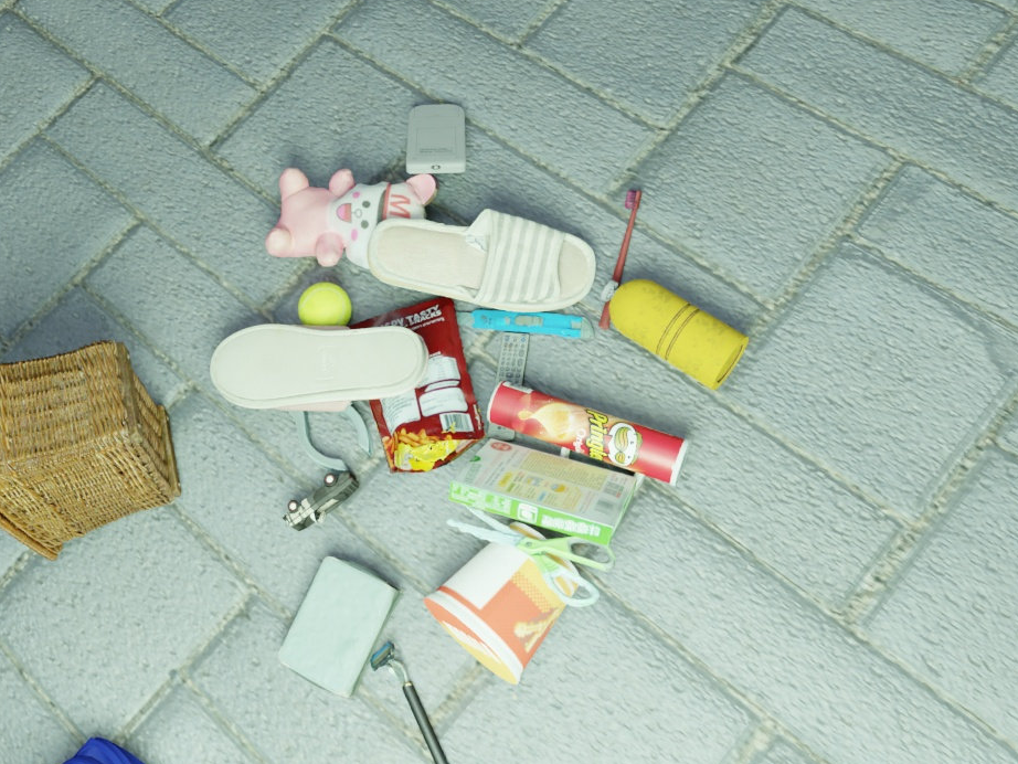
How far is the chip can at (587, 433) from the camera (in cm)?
110.1
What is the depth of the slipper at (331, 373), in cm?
118.5
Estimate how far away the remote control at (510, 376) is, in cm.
118.0
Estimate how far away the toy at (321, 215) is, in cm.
127.3
